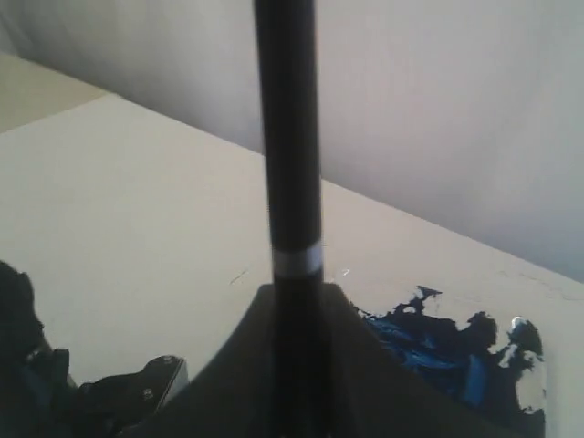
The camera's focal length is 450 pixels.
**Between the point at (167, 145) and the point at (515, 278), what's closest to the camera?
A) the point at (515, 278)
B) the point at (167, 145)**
A)

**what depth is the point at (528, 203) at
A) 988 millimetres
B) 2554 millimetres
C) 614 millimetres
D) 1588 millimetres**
C)

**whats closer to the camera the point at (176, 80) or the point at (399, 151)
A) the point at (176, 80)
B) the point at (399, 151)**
B)

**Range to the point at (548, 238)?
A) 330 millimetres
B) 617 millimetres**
B)

